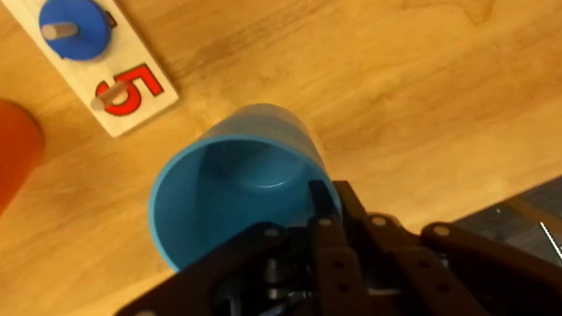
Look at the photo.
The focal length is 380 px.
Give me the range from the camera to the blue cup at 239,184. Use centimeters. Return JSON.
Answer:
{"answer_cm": 22.1}
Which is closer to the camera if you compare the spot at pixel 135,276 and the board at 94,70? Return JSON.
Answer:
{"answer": "board at 94,70"}
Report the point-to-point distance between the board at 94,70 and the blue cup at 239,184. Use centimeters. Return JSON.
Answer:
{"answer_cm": 11.8}
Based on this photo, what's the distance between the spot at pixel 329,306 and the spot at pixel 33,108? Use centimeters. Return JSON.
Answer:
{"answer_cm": 25.4}
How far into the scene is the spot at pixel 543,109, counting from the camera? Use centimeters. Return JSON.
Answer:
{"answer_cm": 30.7}
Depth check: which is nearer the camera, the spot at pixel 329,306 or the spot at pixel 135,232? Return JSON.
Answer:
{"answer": "spot at pixel 329,306"}
